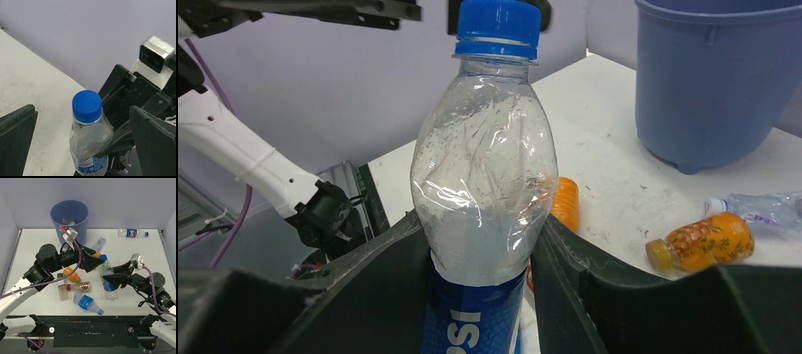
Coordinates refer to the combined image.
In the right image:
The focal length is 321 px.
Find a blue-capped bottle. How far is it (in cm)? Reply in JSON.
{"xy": [483, 169], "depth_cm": 10.7}
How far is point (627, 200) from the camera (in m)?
0.54
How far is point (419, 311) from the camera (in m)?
0.11
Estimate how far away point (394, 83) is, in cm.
74.6
